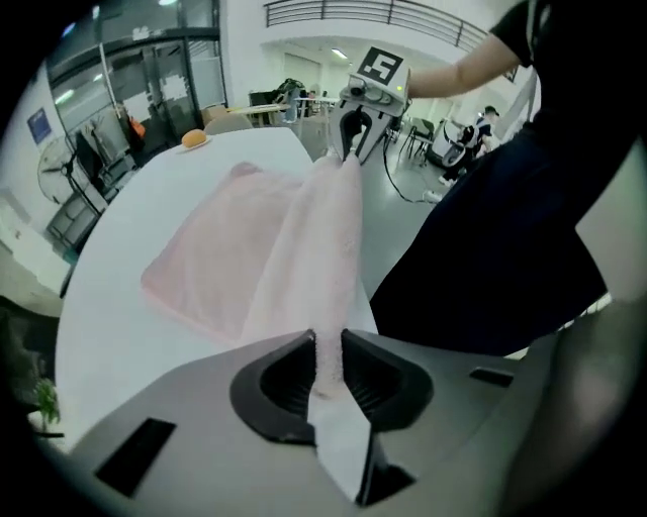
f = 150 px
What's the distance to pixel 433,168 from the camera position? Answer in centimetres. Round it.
It's 247 cm away.
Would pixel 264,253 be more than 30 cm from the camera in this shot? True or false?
false
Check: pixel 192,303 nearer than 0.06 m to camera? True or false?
false
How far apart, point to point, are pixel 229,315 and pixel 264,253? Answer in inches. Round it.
They're about 3 in apart.
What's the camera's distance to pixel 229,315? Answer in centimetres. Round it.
15 cm.
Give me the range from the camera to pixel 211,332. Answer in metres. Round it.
It's 0.13 m away.
